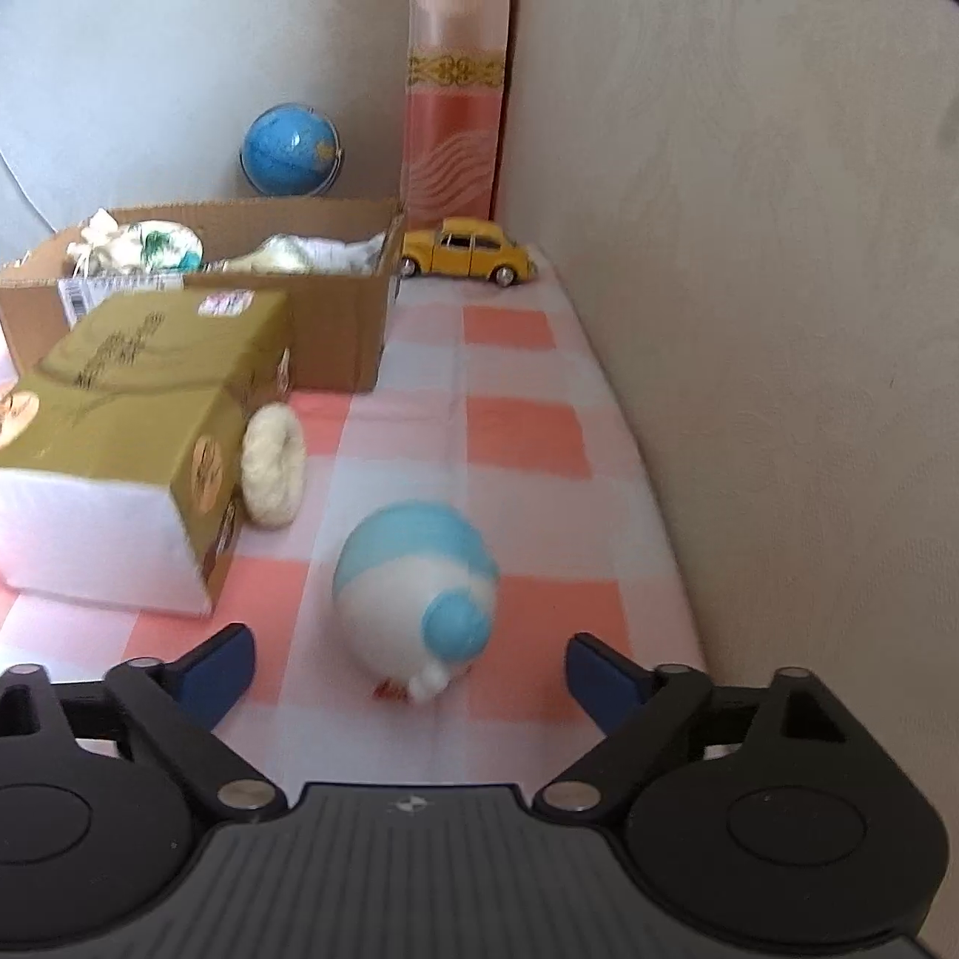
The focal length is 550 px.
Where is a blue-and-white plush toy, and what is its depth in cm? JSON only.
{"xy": [415, 579], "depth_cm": 13.3}
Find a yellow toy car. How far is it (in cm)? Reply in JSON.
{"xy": [465, 248], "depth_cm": 38.0}
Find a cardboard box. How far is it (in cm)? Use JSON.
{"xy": [98, 482], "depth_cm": 13.1}
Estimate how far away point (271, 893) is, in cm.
4.2
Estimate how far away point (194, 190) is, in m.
1.090
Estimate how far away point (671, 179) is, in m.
0.215
